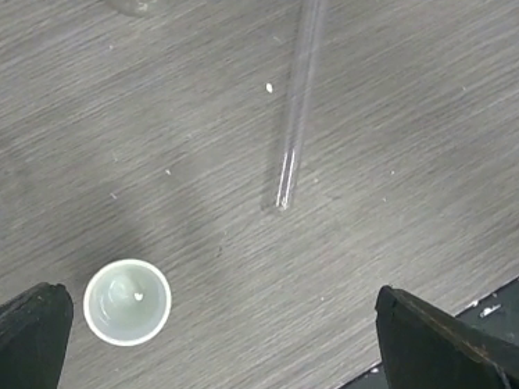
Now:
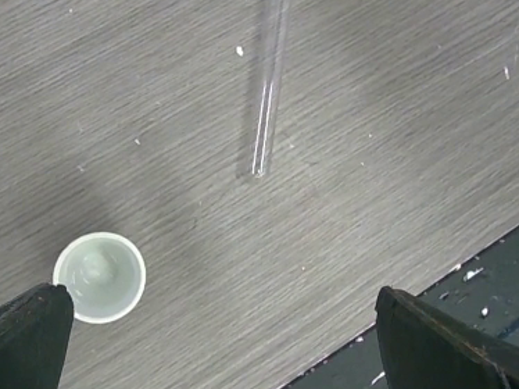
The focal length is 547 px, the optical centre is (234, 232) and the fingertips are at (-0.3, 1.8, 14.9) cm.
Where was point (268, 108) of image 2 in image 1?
[295, 144]
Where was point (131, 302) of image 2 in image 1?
[155, 326]
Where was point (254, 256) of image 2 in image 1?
[275, 285]
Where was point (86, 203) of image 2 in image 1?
[117, 228]
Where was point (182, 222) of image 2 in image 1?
[207, 250]
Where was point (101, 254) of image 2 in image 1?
[130, 279]
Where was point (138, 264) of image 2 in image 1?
[163, 290]
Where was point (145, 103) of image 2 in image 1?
[177, 135]
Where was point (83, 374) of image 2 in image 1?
out of view
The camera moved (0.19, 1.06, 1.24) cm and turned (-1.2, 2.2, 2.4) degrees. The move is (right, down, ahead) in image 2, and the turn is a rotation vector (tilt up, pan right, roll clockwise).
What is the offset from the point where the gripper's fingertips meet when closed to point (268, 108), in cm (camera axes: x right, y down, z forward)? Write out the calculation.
Same point in image 1: (295, 144)
Lens distortion: small
Corrected for the turn = (295, 144) rotated by (1.2, -2.2, -2.4) degrees = (270, 130)
Shift in y = 130 − 108 = 22 px
Pixels from centre = 130 − 232 = -102 px
Depth = (focal length × move down − pixels from centre × move ahead) ÷ shift = (547 × 1.06 − (-102) × 1.24) ÷ 22 = (579.82 − (-126.48)) ÷ 22 = 706.3 ÷ 22 = 32.1 cm
Right of the camera = (x − centre x) × depth ÷ focal length = (268 − 234) × 32.1 ÷ 547 = 2.0 cm
Down from the camera = (y − centre y) × depth ÷ focal length = (108 − 232) × 32.1 ÷ 547 = -7.3 cm
From the fingertips = (right, down, depth) − fingertips = (2.0, -7.3, 32.1) − (-0.3, 1.8, 14.9) = (2.3, -9.1, 17.2) cm
If I closed now, would that point be between the fingertips? no
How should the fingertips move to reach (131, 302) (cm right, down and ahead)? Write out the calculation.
Same point in image 1: (155, 326)
Lens distortion: small, but the parallax is too slight for a reliable depth
Depth ≈ 27.4 cm
Right of the camera = (x − centre x) × depth ÷ focal length = (131 − 234) × 27.4 ÷ 547 = -5.2 cm
Down from the camera = (y − centre y) × depth ÷ focal length = (302 − 232) × 27.4 ÷ 547 = 3.5 cm
From the fingertips = (right, down, depth) − fingertips = (-5.2, 3.5, 27.4) − (-0.3, 1.8, 14.9) = (-4.9, 1.7, 12.5) cm
If I closed now, would that point be between the fingertips? no
